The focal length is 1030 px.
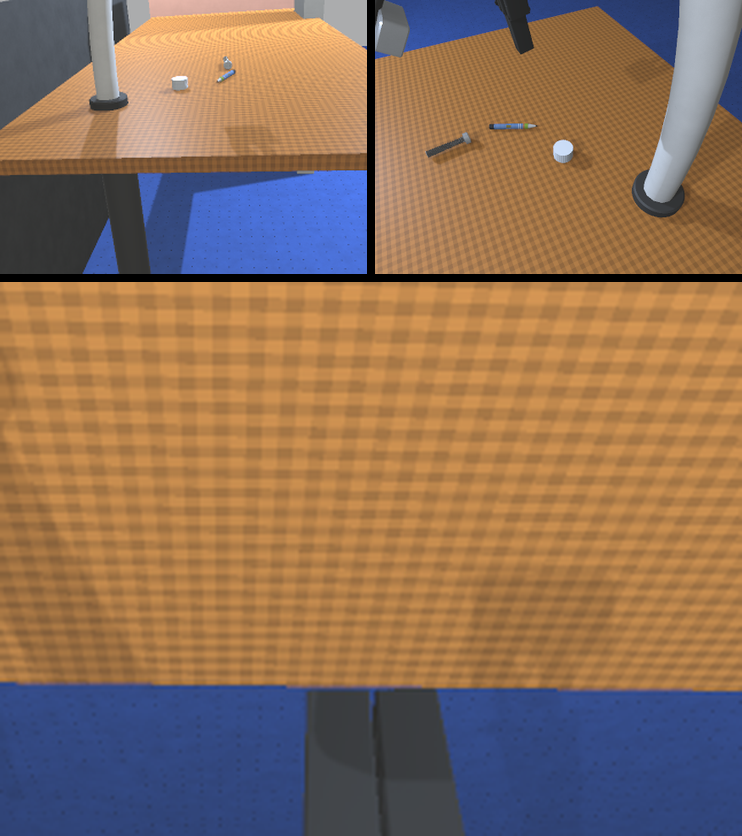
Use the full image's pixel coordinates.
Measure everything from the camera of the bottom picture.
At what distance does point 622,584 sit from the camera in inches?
22.97

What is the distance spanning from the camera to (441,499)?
512 millimetres

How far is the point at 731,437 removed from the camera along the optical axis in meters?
0.49

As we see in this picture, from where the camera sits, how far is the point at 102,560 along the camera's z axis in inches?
21.06

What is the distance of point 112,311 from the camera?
1.317ft

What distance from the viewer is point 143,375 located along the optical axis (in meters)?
0.43

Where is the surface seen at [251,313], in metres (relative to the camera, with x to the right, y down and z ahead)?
(-0.048, -0.098, 0.408)

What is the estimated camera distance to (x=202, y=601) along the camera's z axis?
571 millimetres

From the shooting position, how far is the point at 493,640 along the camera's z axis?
0.62 meters

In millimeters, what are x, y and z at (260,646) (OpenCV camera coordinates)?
(-67, 52, 614)

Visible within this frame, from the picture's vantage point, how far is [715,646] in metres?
0.64
